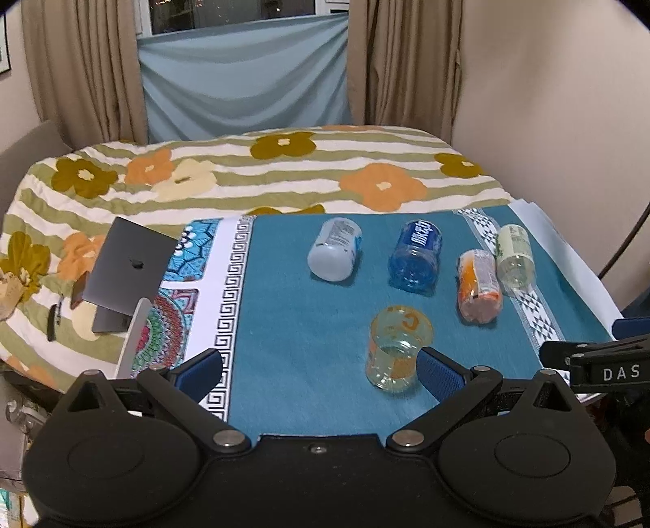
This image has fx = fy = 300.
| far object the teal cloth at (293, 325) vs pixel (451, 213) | pixel (451, 213) |
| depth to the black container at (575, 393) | black container not found |
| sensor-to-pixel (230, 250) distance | 45.8 centimeters |
